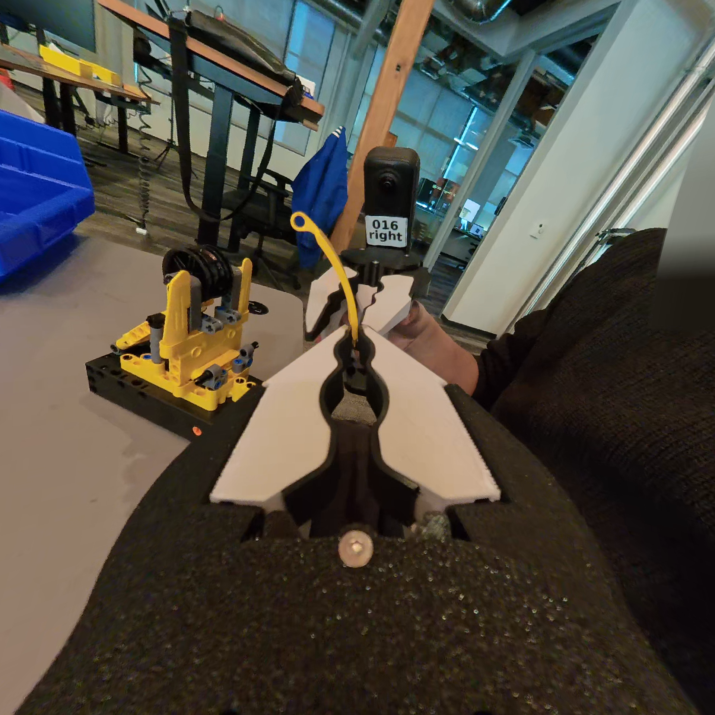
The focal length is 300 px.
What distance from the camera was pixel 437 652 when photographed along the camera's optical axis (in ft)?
0.14

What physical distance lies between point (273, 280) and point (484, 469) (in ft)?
7.24

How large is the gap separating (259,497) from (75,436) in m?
0.18

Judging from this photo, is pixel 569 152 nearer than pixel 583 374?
No

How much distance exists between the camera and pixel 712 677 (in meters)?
0.14

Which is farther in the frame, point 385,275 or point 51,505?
point 385,275

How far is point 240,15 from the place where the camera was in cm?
492.6

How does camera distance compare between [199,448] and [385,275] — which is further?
[385,275]

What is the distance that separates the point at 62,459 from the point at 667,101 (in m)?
3.36

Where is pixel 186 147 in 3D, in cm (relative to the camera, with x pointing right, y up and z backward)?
(-66.1, 81.1, -115.9)

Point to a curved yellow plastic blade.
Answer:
[340, 278]

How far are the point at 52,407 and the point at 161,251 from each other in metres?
2.26

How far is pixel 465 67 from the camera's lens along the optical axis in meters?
4.35

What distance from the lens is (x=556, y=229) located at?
2571 millimetres

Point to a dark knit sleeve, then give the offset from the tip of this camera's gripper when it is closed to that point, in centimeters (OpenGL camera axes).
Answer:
(603,387), offset (18.7, -3.7, -7.5)

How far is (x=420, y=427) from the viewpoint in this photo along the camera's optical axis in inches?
3.18

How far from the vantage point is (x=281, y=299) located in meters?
0.43

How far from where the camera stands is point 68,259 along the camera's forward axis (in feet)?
1.04

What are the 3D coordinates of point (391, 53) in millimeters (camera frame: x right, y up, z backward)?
(227, 2021, -1997)
